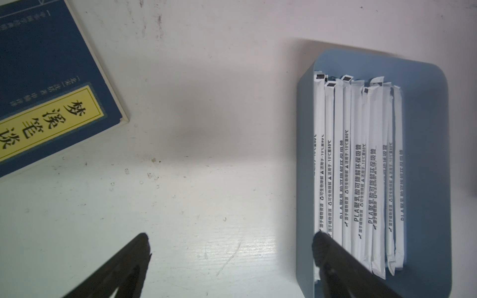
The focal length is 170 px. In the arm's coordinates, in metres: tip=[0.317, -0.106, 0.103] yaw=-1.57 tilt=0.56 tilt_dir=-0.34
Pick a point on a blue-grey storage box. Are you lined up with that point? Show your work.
Blue-grey storage box: pixel (424, 279)
Spot straight below the gripper: (219, 199)
Gap right in the picture ≈ 0.263 m
Gap up in the picture ≈ -0.104 m
Picture right, in the arm's axes = (cos(yaw), sin(yaw)) = (cos(-1.57), sin(-1.57)) = (0.001, -1.000)
Picture up, in the arm's axes = (-sin(yaw), cos(yaw)) = (1.000, 0.001)
Move = gap right * picture right + gap up * picture up = 0.263 * (0.001, -1.000) + (-0.104) * (1.000, 0.001) = (-0.104, -0.263) m
Goal = tip + move = (0.317, -0.106) + (-0.104, -0.263) = (0.213, -0.369) m
Length of the move = sqrt((-0.104)^2 + (-0.263)^2) = 0.283 m
Lined up (within 0.02 m)? 0.283 >= 0.02, so no
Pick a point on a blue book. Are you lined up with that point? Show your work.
Blue book: pixel (60, 104)
Spot straight below the gripper: (219, 199)
Gap right in the picture ≈ -0.145 m
Gap up in the picture ≈ 0.090 m
Picture right, in the arm's axes = (cos(yaw), sin(yaw)) = (cos(-1.57), sin(-1.57)) = (0.001, -1.000)
Picture up, in the arm's axes = (-sin(yaw), cos(yaw)) = (1.000, 0.001)
Move = gap right * picture right + gap up * picture up = -0.145 * (0.001, -1.000) + 0.090 * (1.000, 0.001) = (0.090, 0.145) m
Goal = tip + move = (0.317, -0.106) + (0.090, 0.145) = (0.407, 0.039) m
Length of the move = sqrt(0.090^2 + 0.145^2) = 0.171 m
Lined up (within 0.02 m)? 0.171 >= 0.02, so no
